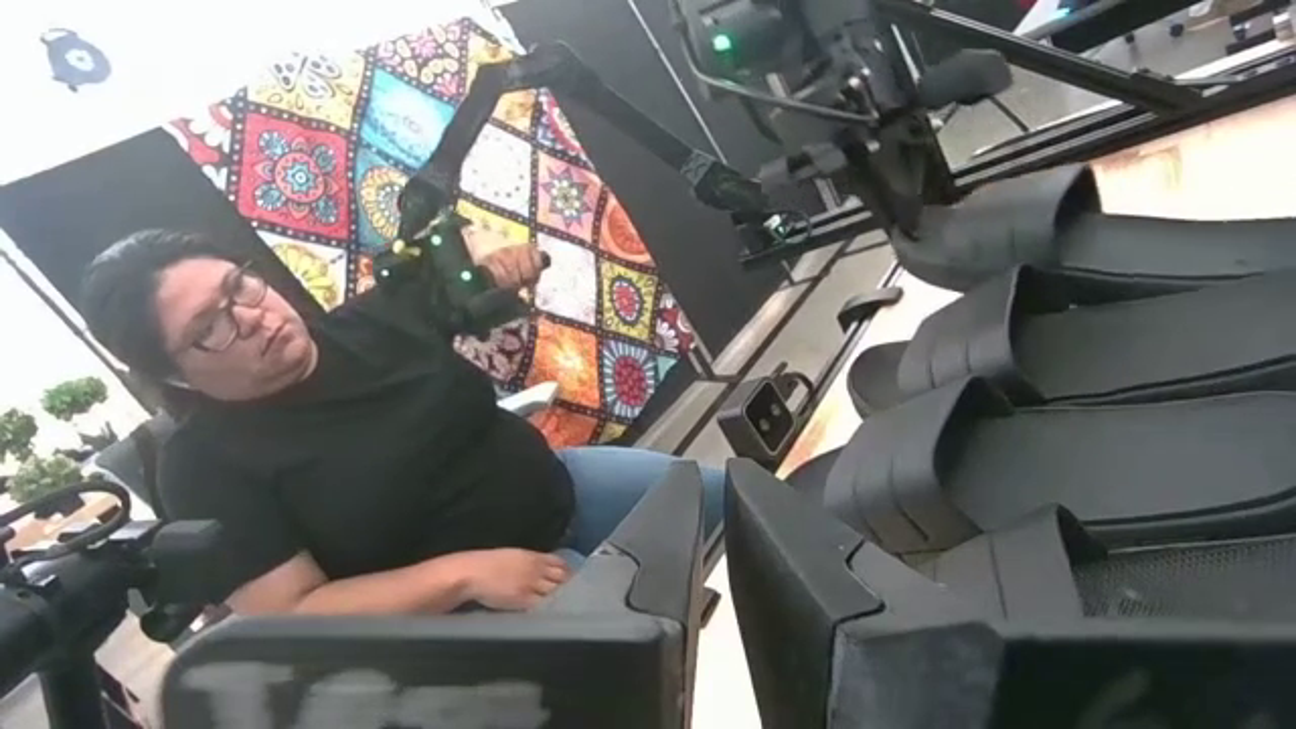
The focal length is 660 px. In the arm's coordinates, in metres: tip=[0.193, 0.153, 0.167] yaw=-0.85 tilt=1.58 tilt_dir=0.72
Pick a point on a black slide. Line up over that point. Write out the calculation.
Black slide: pixel (1199, 343)
Going straight down, the gripper lands: below the picture
Error right in the picture: about 0.201 m
Error up in the picture: about 0.199 m
Picture right, in the arm's axes = (cos(yaw), sin(yaw)) = (cos(-0.85), sin(-0.85)) = (0.660, -0.751)
Picture up, in the arm's axes = (-sin(yaw), cos(yaw)) = (0.751, 0.660)
Move = error right * picture right + error up * picture up = 0.201 * (0.660, -0.751) + 0.199 * (0.751, 0.660) = (0.282, -0.020) m
Goal = tip + move = (0.193, 0.153) + (0.282, -0.020) = (0.475, 0.133) m
Distance to move = sqrt(0.282^2 + (-0.020)^2) = 0.283 m
Lined up to begin with (within 0.02 m)? 0.283 >= 0.02, so no
